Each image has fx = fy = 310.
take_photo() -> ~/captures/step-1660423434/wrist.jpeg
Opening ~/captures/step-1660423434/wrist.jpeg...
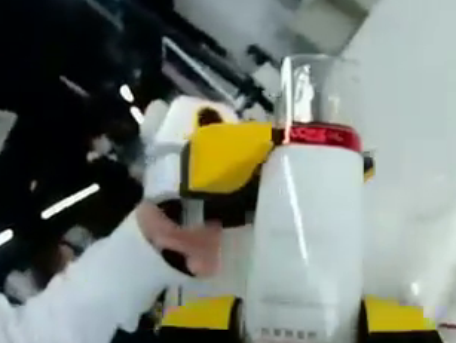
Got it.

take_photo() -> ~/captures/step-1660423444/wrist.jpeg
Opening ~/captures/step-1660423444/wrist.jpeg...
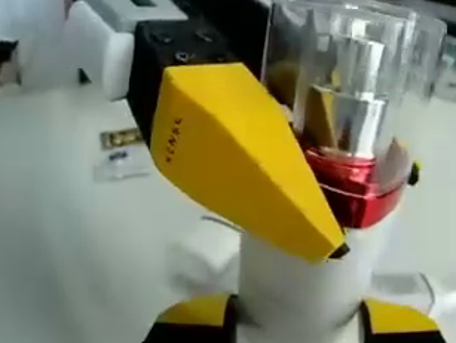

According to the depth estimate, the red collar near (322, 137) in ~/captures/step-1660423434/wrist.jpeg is 0.106 meters from the camera.
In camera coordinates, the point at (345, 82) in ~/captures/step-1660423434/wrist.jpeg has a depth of 0.116 meters.
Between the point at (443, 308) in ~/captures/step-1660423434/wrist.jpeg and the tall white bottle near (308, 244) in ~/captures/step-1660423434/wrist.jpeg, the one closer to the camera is the tall white bottle near (308, 244) in ~/captures/step-1660423434/wrist.jpeg.
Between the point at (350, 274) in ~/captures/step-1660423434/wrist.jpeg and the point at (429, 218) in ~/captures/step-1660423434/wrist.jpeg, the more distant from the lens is the point at (429, 218) in ~/captures/step-1660423434/wrist.jpeg.
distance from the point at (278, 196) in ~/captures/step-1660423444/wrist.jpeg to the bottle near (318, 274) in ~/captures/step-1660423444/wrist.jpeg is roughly 0.035 meters
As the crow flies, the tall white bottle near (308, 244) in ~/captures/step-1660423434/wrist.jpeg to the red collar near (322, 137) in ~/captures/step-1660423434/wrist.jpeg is 0.038 meters.
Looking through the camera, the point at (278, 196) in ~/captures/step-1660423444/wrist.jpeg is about 0.061 meters away.
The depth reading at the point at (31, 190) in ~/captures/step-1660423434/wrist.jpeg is 3.704 meters.
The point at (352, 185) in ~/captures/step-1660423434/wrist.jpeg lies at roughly 0.099 meters from the camera.
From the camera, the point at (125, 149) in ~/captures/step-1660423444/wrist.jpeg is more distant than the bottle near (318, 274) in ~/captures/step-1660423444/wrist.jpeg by 0.279 meters.
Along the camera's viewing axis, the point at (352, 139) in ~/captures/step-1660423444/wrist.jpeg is 0.064 meters out.
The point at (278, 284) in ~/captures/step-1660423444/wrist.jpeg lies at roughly 0.088 meters from the camera.
